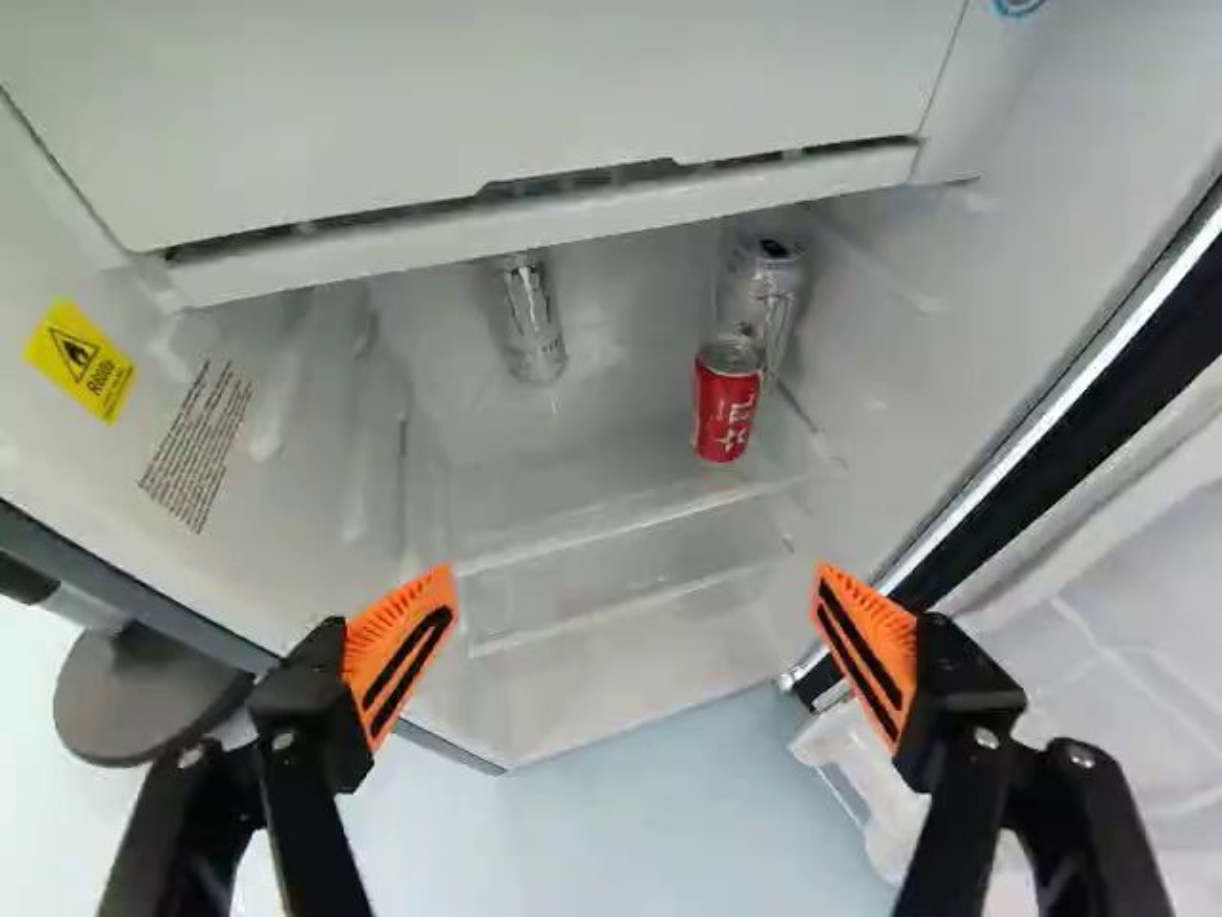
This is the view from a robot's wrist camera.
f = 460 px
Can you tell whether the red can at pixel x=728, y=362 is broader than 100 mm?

No.

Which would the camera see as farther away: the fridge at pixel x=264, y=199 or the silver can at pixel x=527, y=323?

silver can

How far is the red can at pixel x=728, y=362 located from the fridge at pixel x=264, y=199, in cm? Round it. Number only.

28

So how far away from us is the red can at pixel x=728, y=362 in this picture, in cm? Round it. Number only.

35

